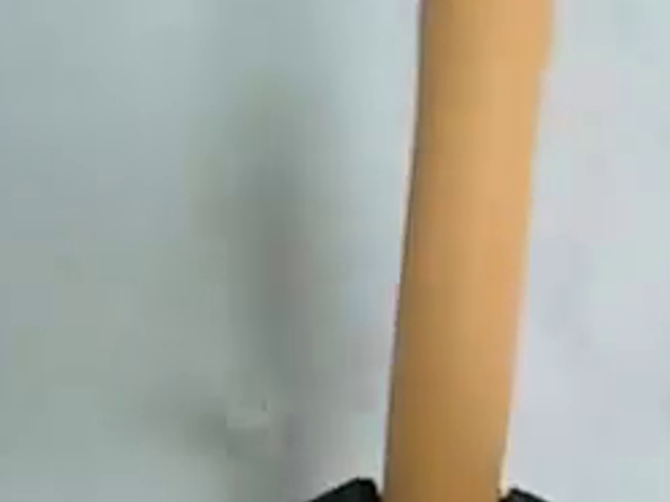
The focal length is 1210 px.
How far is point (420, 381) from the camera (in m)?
0.125
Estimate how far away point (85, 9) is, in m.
0.143
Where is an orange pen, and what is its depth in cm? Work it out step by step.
Pixel: (466, 182)
Edges: (391, 392), (512, 402)
Size in the image = sqrt((512 - 391)^2 + (402 - 392)^2) = 121 px
Physical size: about 1.3 cm
Distance = focal length * physical size / size in the image = 1210 * 1.3 / 121 = 13.0 cm
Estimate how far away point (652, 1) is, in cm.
14.1
